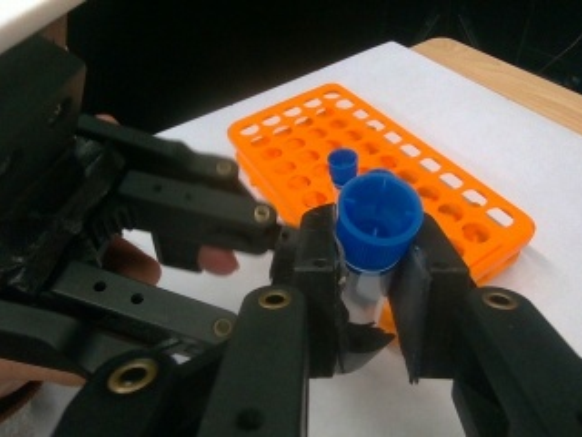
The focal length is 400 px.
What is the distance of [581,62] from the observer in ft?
4.174

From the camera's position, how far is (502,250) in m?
0.234

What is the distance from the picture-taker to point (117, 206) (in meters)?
0.129

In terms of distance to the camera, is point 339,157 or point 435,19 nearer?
point 339,157

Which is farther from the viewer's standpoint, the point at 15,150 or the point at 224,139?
the point at 224,139

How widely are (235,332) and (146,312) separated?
50 millimetres

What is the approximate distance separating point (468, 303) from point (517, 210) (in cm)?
21.8

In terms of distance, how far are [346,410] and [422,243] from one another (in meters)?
0.185

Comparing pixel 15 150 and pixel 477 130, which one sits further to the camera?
pixel 477 130

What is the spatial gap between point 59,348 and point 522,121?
1.419 feet

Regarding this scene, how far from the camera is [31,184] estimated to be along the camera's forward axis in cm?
11.3

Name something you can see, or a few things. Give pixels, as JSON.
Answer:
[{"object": "blue cap", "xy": [379, 219]}]

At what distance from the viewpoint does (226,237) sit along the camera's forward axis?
0.136 metres

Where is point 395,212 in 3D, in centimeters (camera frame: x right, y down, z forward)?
(2.6, -0.2, 9.5)

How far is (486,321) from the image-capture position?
0.203 ft

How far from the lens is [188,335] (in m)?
0.103

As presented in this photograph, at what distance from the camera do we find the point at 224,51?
1.033m

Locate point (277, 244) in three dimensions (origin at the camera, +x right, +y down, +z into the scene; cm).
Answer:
(-0.4, 0.9, 13.4)
